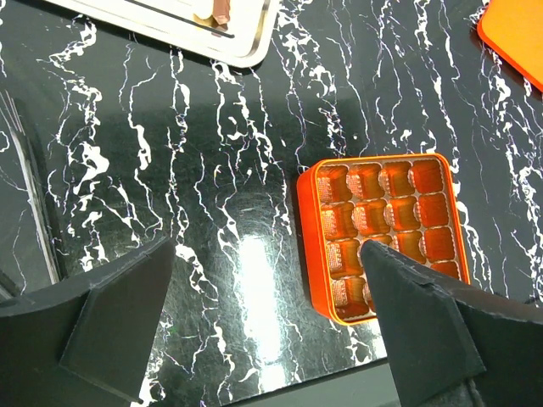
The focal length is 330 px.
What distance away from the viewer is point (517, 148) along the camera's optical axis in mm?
517

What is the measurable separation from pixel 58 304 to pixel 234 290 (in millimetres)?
319

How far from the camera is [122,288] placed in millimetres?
100

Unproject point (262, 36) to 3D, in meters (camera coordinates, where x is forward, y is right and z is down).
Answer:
(0.421, -0.013, -0.217)

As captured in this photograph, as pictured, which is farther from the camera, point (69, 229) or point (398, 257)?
point (69, 229)

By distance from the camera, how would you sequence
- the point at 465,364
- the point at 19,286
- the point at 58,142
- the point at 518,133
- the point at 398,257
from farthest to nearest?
the point at 518,133 > the point at 58,142 > the point at 19,286 > the point at 398,257 > the point at 465,364

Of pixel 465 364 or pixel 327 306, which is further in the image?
pixel 327 306

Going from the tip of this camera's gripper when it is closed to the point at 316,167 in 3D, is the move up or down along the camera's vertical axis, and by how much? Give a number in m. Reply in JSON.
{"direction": "up", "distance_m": 0.062}

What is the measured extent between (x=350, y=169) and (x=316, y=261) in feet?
0.38

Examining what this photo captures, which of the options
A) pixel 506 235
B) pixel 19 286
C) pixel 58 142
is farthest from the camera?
pixel 506 235

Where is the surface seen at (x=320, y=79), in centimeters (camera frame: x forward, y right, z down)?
(44.6, 6.4, -17.2)

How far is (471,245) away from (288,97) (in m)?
0.33

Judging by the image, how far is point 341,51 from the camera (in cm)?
46.0

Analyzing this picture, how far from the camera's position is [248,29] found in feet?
1.40

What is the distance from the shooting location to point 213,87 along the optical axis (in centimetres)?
40.7

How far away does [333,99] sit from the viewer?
44.7 cm

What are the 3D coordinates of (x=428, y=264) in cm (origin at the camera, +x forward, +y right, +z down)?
(42.2, 19.9, 7.5)

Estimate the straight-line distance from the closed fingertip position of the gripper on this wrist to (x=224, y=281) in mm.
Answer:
248

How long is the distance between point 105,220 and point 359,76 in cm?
37.7

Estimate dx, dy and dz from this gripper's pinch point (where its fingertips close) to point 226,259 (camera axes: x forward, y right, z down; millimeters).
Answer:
(236, -52, 42)

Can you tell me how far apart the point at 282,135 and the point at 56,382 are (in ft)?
1.24

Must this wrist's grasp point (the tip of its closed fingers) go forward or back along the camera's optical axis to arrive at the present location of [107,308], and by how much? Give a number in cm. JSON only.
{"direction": "back", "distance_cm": 5.8}

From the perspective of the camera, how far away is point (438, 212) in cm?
42.1

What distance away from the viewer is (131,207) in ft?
1.20

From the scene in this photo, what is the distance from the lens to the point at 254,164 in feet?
1.34

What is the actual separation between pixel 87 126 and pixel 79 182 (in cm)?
6.4

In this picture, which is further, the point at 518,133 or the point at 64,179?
the point at 518,133
